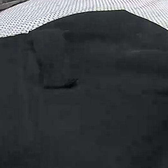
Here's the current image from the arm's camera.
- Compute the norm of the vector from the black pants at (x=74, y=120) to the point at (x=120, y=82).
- 6.7 cm
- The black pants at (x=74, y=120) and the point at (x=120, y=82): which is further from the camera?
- the point at (x=120, y=82)
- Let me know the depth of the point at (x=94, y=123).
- 16.7 cm
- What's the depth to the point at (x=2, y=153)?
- 14.0 cm
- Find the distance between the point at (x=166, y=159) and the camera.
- 14.1 cm
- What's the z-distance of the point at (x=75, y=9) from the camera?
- 46.5 cm
